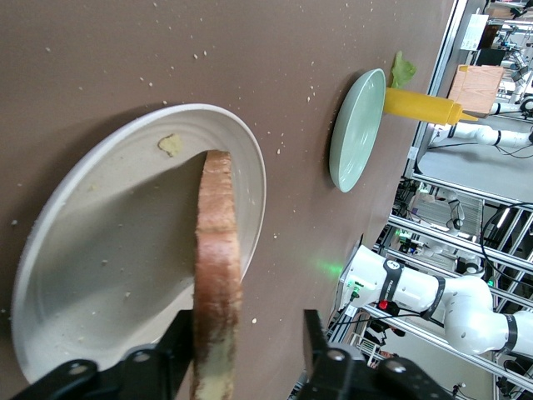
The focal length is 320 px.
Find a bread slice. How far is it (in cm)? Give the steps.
Pixel: (217, 274)
Endpoints: (195, 275), (240, 276)
Span in pixels = sqrt((240 - 195)^2 + (276 - 275)^2) = 45 px
Physical span: about 1.9 cm
Distance from the camera = focal length * physical span / span in pixels = 320 * 1.9 / 45 = 13.5 cm
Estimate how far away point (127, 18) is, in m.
0.159
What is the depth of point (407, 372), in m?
0.102
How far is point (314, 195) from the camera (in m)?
0.491
